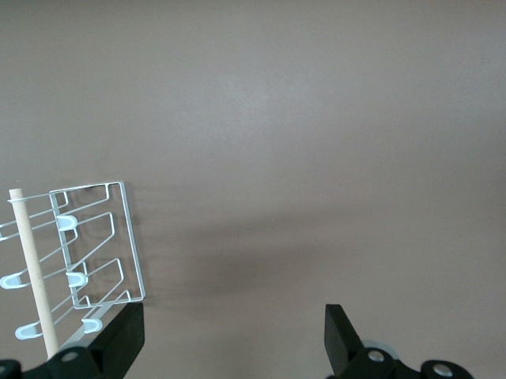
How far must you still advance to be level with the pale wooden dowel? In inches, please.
8.0 inches.
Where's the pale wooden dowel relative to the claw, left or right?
Left.
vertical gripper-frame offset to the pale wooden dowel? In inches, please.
1.7 inches up.
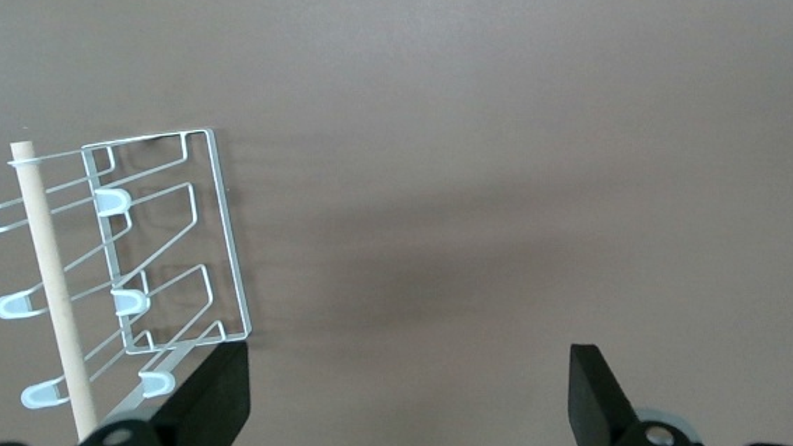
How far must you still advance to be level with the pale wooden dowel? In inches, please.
8.0 inches.
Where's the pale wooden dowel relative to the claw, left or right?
Left.
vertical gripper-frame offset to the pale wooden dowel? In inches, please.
1.6 inches up.
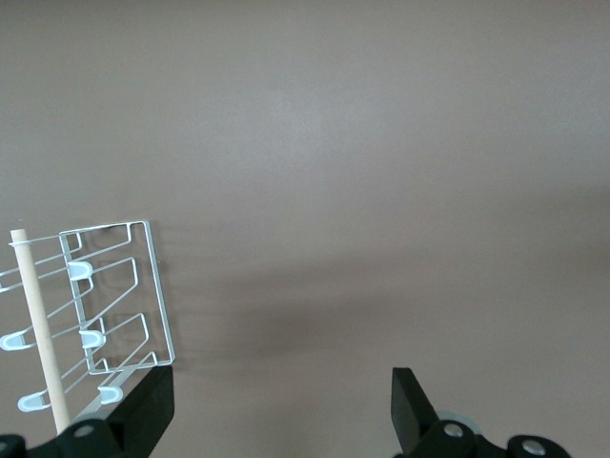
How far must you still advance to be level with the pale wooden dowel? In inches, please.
7.7 inches.
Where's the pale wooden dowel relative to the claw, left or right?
Left.
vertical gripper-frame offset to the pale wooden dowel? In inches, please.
1.1 inches up.
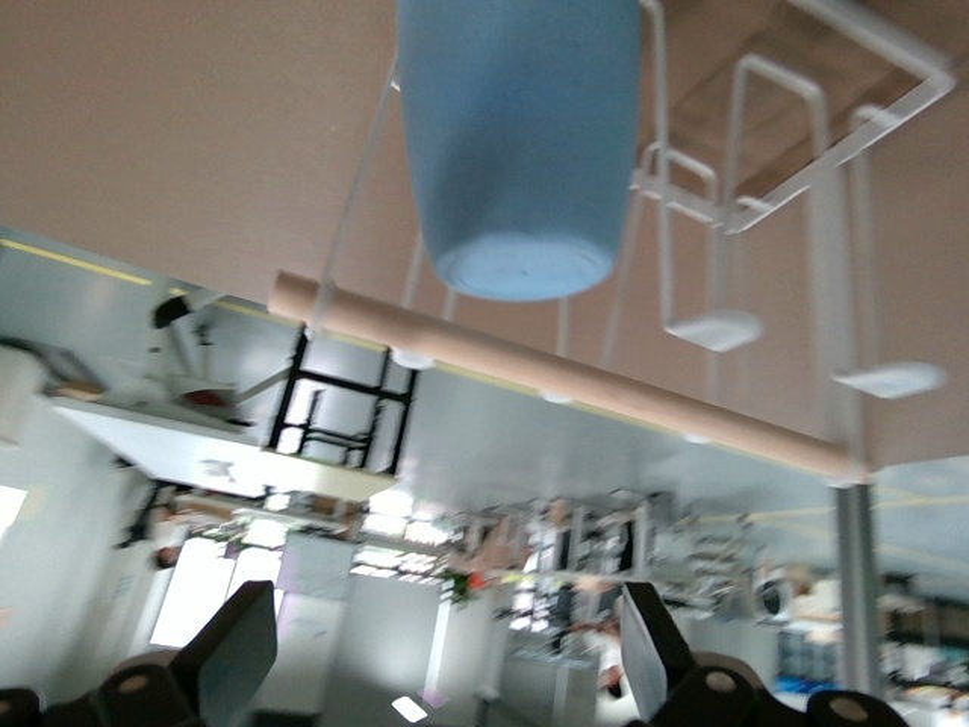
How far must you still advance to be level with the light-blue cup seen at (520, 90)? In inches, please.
0.3 inches.
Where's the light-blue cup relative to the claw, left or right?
Right.
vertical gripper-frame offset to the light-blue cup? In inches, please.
5.5 inches up.
